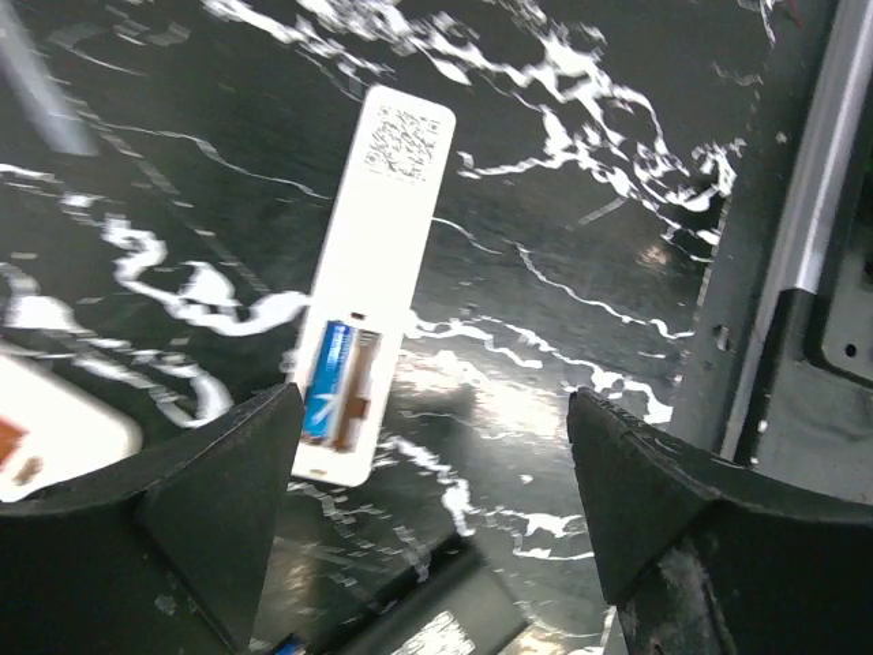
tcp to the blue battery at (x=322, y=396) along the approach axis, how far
Around 3.1 cm to go.
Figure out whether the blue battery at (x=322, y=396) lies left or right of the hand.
Left, as far as I can tell.
